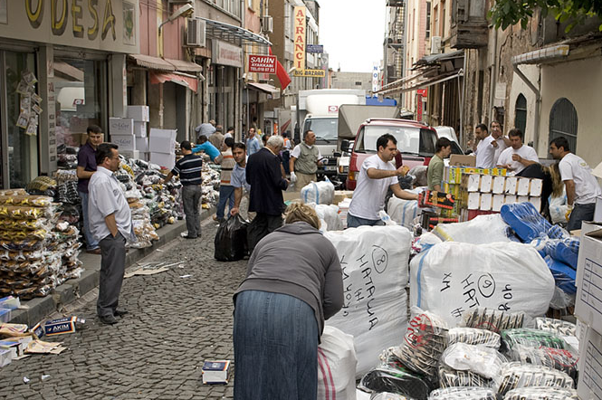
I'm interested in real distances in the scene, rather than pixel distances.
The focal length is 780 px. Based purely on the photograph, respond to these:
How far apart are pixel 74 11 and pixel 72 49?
2.52 feet

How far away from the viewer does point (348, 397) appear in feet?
16.0

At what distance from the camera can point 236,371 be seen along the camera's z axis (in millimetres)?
4529

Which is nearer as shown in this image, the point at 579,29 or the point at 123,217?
the point at 123,217

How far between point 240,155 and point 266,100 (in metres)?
34.9

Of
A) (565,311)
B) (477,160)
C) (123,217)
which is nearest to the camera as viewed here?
(565,311)

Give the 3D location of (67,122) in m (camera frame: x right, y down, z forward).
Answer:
(-3.94, -1.30, 13.82)

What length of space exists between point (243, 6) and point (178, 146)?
49.6ft

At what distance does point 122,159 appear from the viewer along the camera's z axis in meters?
13.3

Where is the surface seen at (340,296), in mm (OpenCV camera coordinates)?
(246, 593, 4772)

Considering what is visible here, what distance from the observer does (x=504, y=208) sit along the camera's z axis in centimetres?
679

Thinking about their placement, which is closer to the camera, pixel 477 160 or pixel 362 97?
pixel 477 160

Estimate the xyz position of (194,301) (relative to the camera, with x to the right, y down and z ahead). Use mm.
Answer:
(-1184, 1144, 8851)

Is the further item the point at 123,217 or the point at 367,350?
the point at 123,217

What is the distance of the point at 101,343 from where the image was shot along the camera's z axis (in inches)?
288

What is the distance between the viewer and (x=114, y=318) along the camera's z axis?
8.00 m

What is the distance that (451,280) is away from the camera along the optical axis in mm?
5591

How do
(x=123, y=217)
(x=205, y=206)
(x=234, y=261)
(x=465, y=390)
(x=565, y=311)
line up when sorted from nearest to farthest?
(x=465, y=390)
(x=565, y=311)
(x=123, y=217)
(x=234, y=261)
(x=205, y=206)

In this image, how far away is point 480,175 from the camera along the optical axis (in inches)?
334

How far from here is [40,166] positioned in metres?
12.4

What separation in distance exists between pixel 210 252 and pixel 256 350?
7627mm

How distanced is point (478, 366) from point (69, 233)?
613 cm

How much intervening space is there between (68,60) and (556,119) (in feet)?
29.7
